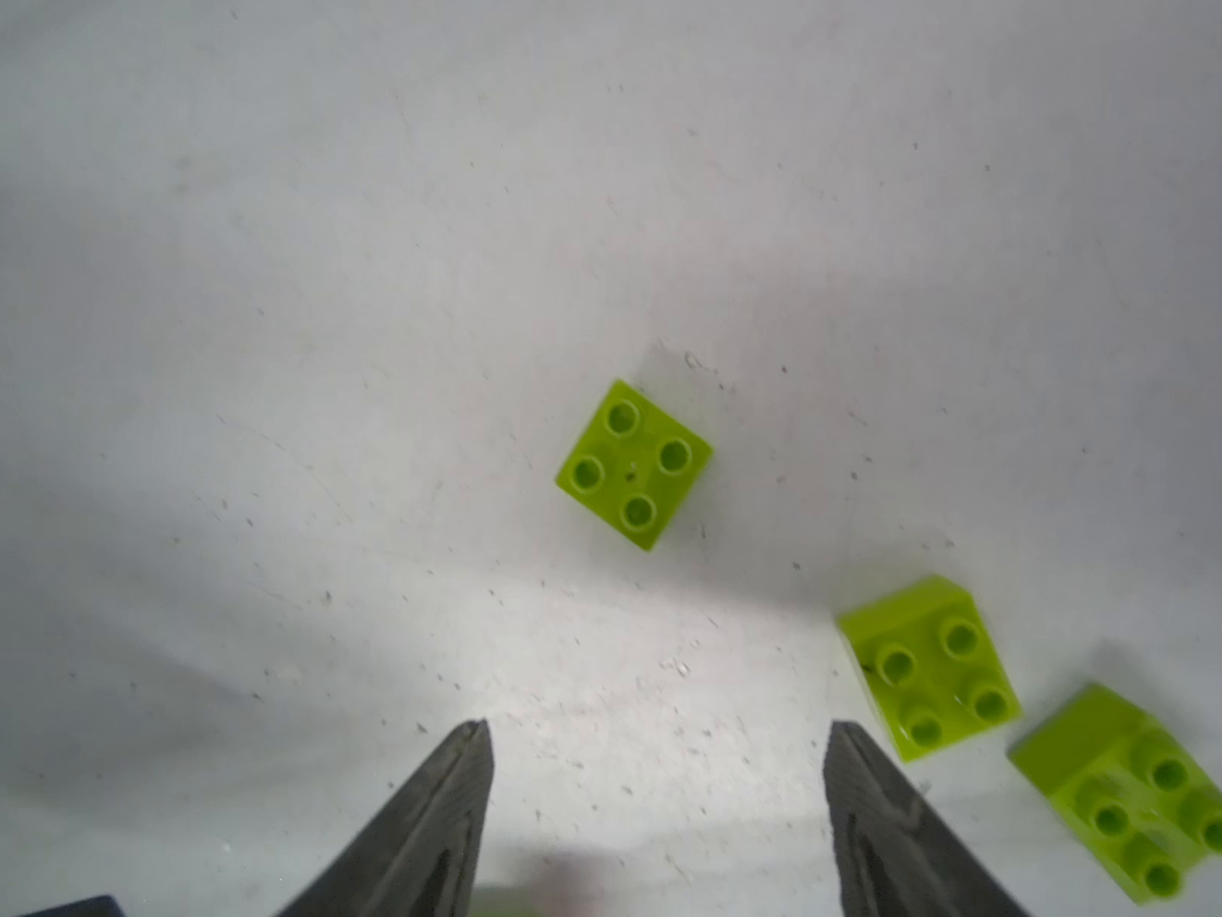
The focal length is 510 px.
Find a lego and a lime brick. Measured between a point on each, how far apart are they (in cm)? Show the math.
Lego: at (1104, 762), depth ≈ 12.5 cm
Lime brick: at (920, 644), depth ≈ 12.8 cm
Offset in the image plane ≈ 5.0 cm
Depth offset = 12.8 - 12.5 = 0.3 cm
Straight-line distance = √(offset in the image plane² + depth offset²) = √(5.0² + 0.3²) = 5.0 cm
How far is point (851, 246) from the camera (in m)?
0.147
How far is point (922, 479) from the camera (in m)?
0.145
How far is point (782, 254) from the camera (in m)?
0.149
